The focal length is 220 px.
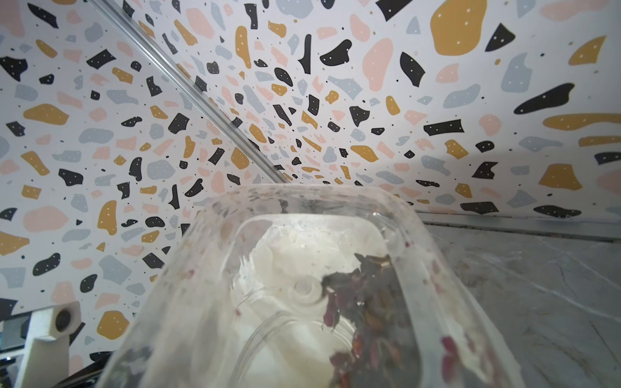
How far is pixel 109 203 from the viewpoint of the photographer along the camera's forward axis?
521mm

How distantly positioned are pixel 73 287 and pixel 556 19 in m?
0.880

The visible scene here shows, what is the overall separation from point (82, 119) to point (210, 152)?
274 millimetres

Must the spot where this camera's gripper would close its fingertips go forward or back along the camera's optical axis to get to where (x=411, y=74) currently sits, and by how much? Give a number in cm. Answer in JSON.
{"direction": "forward", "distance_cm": 21.3}

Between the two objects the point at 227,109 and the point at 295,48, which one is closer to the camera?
the point at 295,48

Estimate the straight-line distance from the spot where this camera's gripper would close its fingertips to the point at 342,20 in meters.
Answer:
0.345

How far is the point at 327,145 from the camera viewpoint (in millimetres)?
522

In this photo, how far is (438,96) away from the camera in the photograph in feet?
1.027

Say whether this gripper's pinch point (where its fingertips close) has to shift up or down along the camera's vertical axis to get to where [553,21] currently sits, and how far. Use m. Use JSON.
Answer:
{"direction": "up", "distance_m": 0.204}

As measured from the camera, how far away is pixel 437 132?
1.166ft

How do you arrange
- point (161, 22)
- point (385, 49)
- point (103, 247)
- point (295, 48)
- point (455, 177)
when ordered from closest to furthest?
point (385, 49)
point (295, 48)
point (455, 177)
point (161, 22)
point (103, 247)

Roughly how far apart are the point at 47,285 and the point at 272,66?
63.7 centimetres

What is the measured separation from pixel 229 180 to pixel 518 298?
687 millimetres

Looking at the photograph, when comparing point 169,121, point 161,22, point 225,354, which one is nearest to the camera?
point 225,354

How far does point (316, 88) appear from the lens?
1.341ft

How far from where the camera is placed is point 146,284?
56.0 cm

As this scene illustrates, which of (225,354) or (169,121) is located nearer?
(225,354)

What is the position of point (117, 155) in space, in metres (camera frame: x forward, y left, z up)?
(0.528, 0.459, 0.084)

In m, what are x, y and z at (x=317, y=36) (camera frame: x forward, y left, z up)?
(0.334, -0.017, 0.224)

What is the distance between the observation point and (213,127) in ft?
2.143

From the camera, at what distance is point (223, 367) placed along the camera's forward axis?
0.135m

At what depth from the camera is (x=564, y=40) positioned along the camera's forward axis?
214 millimetres

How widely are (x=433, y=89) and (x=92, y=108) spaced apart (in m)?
0.702

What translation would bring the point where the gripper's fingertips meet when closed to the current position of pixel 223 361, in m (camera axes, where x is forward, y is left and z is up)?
(0.041, 0.052, -0.048)

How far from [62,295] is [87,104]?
1.309 ft

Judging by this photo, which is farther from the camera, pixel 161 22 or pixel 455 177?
pixel 161 22

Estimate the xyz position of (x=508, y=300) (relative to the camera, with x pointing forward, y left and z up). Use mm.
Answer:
(324, -302, -150)
